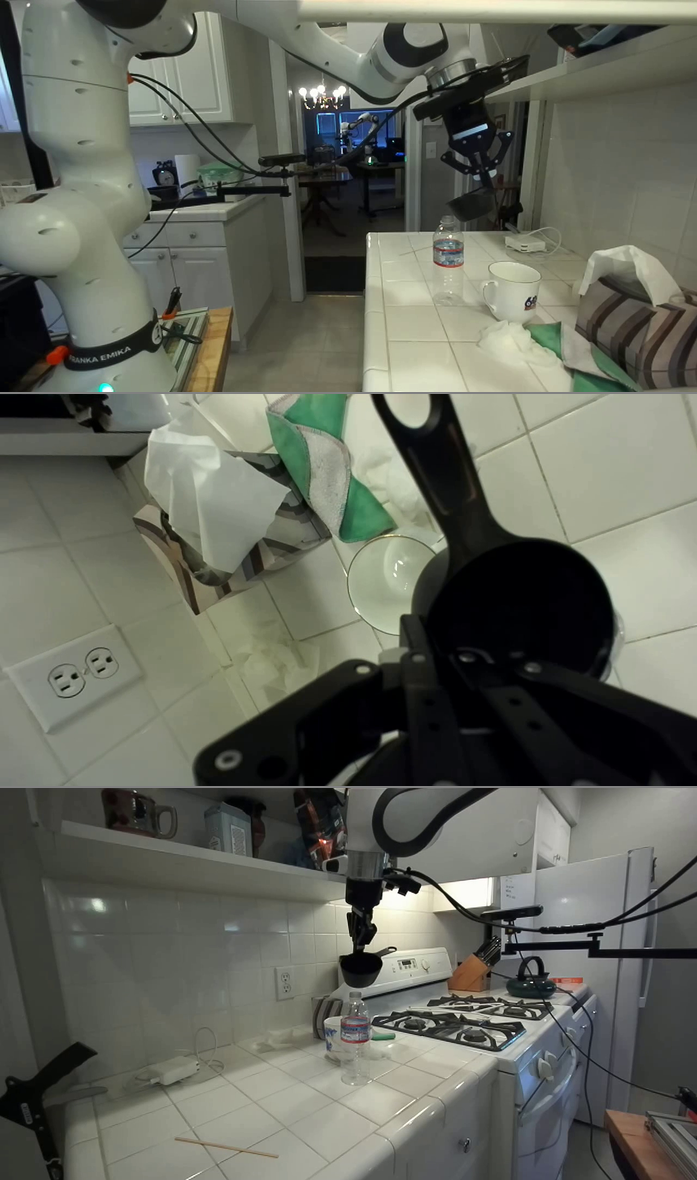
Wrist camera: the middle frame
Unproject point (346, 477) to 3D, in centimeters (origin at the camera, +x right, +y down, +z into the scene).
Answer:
(-0.5, -12.3, 42.6)

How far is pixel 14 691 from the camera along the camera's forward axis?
0.387m

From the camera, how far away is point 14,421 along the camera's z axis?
1.233 feet

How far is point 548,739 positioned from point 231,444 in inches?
18.90

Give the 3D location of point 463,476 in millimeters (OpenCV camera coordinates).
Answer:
(41, -43, 148)

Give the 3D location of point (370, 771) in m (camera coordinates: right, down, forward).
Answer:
(0.004, 0.038, 0.085)

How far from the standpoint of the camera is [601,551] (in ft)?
1.233

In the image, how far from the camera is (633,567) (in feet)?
1.216

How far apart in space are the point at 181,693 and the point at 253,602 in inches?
6.04

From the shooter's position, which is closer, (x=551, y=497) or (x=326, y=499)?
(x=551, y=497)

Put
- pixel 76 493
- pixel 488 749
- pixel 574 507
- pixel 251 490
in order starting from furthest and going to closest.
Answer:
1. pixel 76 493
2. pixel 574 507
3. pixel 251 490
4. pixel 488 749

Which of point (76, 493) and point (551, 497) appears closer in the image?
point (551, 497)

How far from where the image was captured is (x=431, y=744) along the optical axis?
0.082 meters

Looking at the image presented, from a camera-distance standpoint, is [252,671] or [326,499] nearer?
[326,499]

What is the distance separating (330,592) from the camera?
0.496 metres

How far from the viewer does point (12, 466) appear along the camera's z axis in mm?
449

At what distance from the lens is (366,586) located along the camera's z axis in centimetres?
38.8

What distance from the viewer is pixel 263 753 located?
8.7cm

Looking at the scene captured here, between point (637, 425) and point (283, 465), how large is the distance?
334 mm

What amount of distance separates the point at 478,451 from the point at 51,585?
0.476 m

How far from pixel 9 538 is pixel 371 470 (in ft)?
1.285

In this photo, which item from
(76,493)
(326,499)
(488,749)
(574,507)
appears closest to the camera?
(488,749)

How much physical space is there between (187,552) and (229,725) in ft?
0.982
